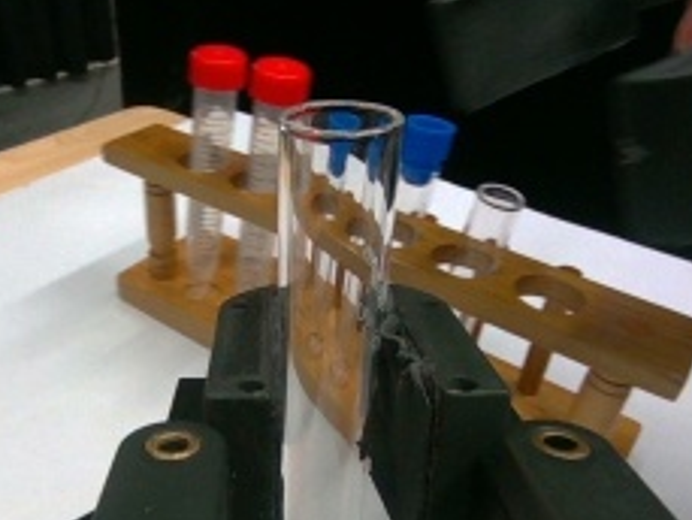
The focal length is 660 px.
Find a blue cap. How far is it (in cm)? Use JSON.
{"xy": [427, 131], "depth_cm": 21.6}
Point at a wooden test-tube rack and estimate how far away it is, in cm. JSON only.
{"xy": [587, 325], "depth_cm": 20.0}
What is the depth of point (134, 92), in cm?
146.3
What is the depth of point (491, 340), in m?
0.325
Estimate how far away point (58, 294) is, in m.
0.343
